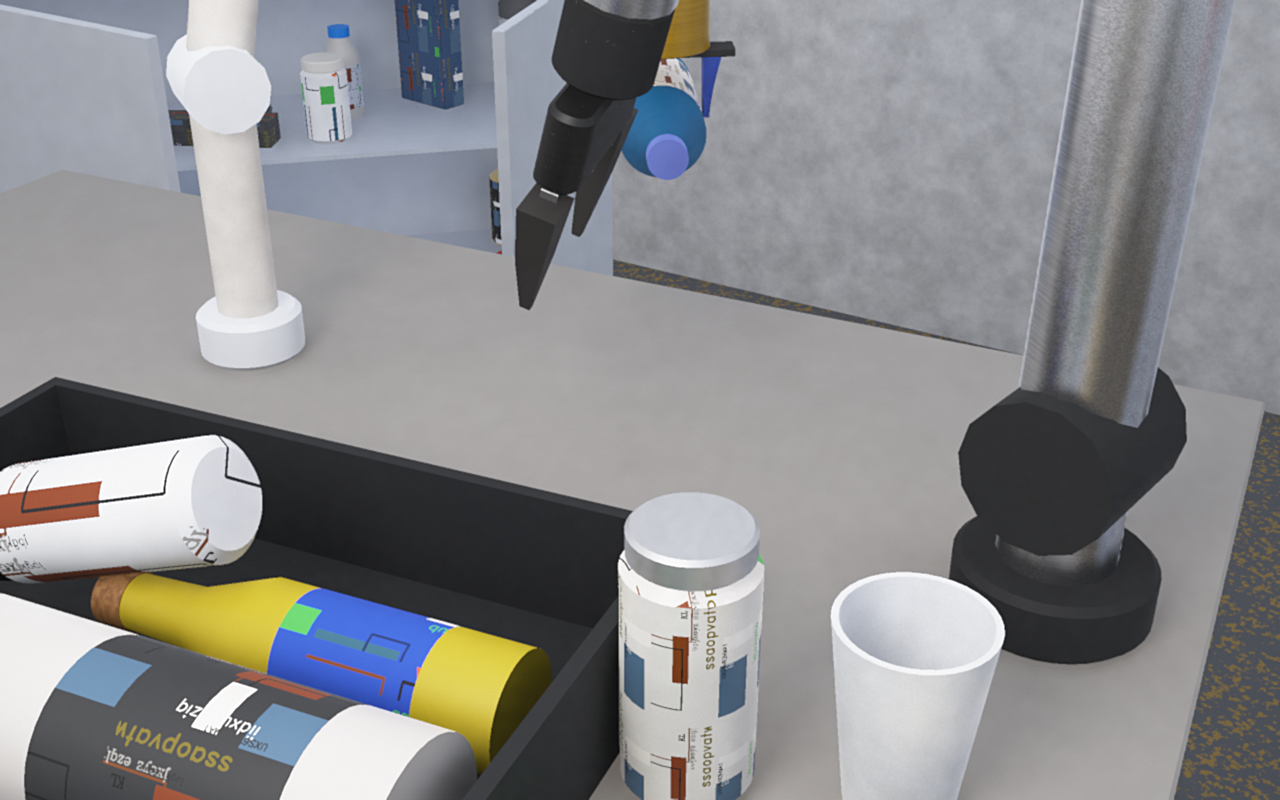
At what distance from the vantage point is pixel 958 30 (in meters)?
2.827

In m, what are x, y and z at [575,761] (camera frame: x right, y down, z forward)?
(-0.028, 0.155, 0.624)

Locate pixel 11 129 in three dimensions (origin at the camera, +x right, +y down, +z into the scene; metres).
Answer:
(-0.732, -0.315, 1.696)

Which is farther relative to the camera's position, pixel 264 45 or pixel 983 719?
pixel 264 45

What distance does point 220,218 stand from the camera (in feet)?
3.236

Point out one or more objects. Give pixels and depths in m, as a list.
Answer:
- cup [905, 708]: 0.587 m
- jar [128, 511]: 0.661 m

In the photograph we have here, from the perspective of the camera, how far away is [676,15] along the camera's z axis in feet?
3.452

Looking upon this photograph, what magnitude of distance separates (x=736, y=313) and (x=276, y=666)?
0.546 metres

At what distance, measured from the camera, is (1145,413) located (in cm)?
70.5

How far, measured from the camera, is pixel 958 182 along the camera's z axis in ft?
9.688

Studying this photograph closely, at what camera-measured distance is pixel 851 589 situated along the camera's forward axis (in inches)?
24.66

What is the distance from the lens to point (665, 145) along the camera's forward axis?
3.400 feet

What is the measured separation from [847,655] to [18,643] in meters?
0.341

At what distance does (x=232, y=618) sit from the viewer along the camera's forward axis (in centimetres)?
67.4

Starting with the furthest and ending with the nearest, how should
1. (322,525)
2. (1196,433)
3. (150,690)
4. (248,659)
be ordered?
(1196,433)
(322,525)
(248,659)
(150,690)

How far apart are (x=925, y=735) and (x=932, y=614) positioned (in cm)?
6.3

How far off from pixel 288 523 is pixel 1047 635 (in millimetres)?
412

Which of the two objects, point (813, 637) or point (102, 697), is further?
point (813, 637)
